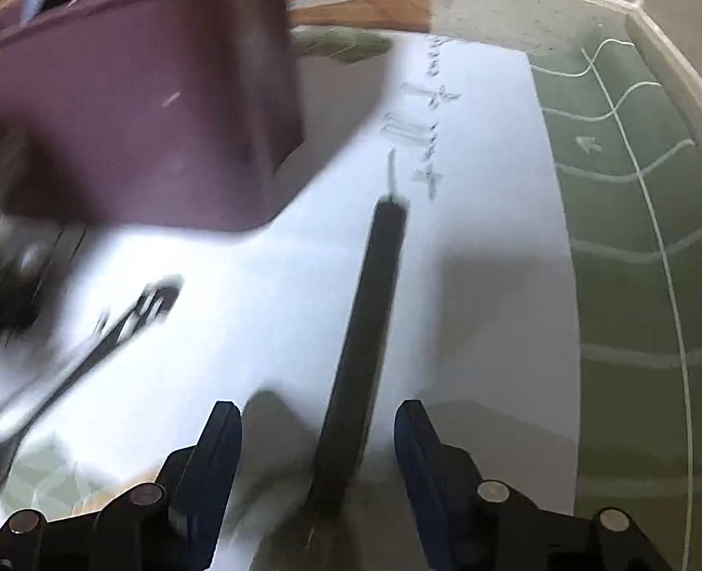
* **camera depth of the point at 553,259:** 158 millimetres
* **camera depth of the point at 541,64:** 237 millimetres
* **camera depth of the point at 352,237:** 167 millimetres
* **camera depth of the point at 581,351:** 137 millimetres
